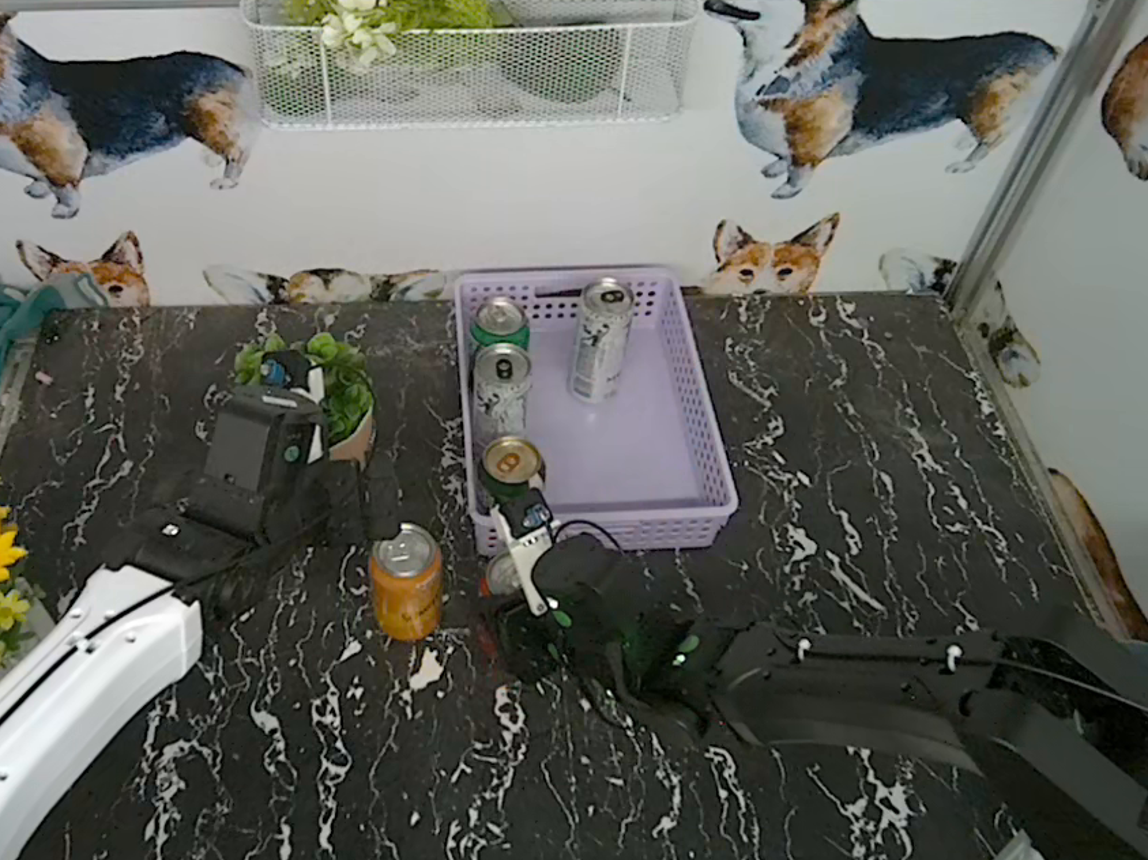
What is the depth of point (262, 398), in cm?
65.7
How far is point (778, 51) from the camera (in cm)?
103.8
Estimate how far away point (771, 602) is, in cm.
98.7
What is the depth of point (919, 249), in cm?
123.6
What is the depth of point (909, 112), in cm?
109.5
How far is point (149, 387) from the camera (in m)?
1.170
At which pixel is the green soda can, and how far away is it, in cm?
(499, 319), 107.4 cm
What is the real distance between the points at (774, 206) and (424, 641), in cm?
64.5
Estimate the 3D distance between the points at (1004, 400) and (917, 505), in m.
0.257
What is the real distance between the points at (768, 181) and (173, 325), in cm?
71.8
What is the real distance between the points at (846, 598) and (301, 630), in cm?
52.8
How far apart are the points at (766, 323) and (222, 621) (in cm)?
84.9
